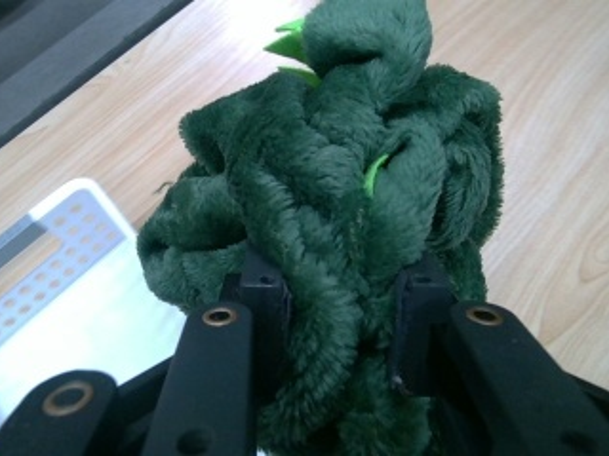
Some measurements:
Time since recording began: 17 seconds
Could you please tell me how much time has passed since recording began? 17 seconds have passed since recording began.
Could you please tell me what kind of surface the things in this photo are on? A light wood-grain surface
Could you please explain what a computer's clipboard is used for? It temporarily holds copied or cut data so that it can be pasted elsewhere.
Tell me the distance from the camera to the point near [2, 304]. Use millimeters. 288 mm.
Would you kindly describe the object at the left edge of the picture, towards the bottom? It is a white, tray-like plastic object with rows of small holes along one side.
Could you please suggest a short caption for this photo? Gripper holding a fuzzy green plush item
